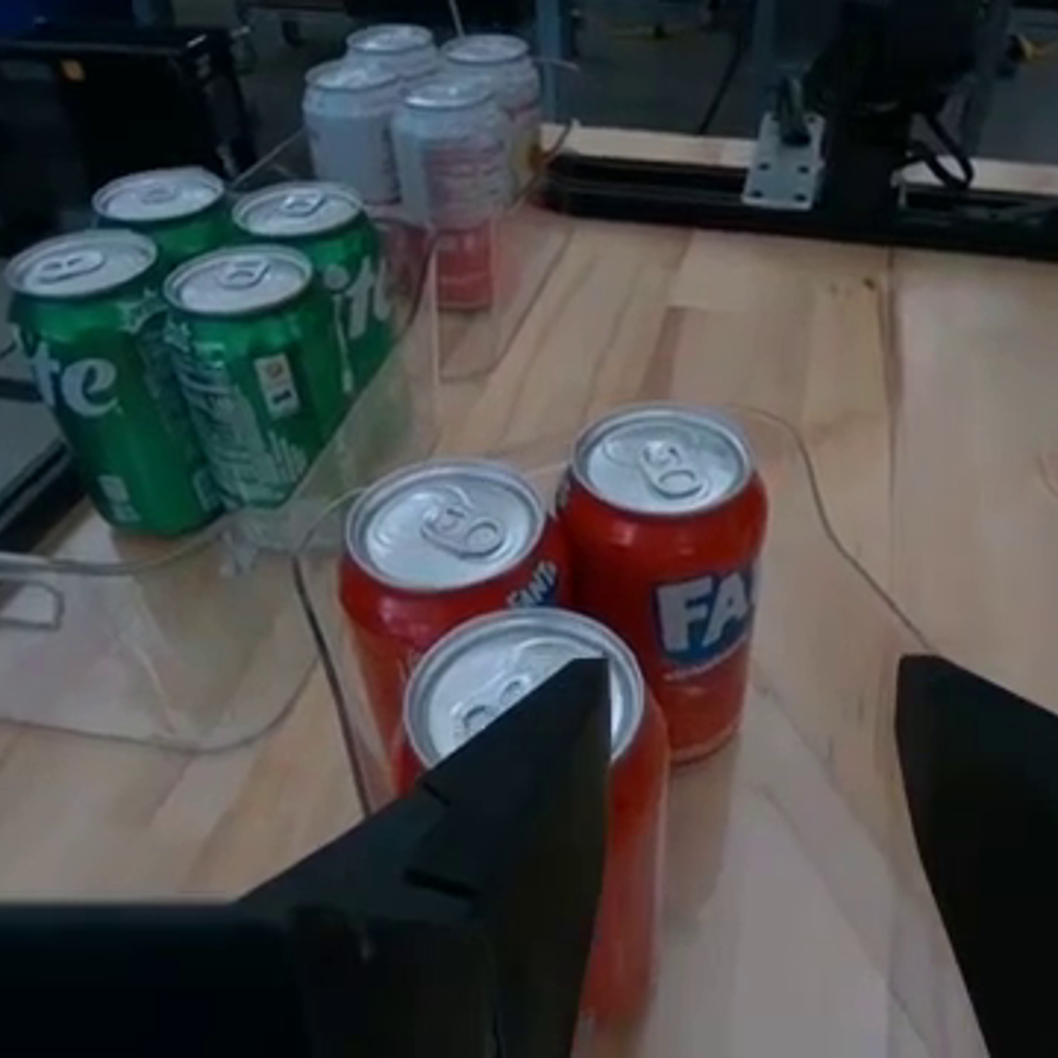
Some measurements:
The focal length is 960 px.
<question>Were the two exactly the same model, which would appear bigger in this gripper's view, the red soda can at (509, 648) or the green can at (83, 277)?</question>
<answer>the red soda can</answer>
<question>Moving the green can at (83, 277) away from the photo's centre by pulling: which side is the puller on, left or right?</question>
<answer>left</answer>
<question>Suppose we store range-from-camera for the red soda can at (509, 648) and the green can at (83, 277). Which gets the minimum of the two ranges, the red soda can at (509, 648) or the green can at (83, 277)?</question>
<answer>the red soda can</answer>
<question>Suppose the green can at (83, 277) leans over sideways onto the red soda can at (509, 648). Which side of the green can at (83, 277) should be propped, right or left, camera's view?</question>
<answer>right</answer>
<question>If this image were a map with north pointing up, which of the green can at (83, 277) or the red soda can at (509, 648) would lie further north?</question>
<answer>the green can</answer>
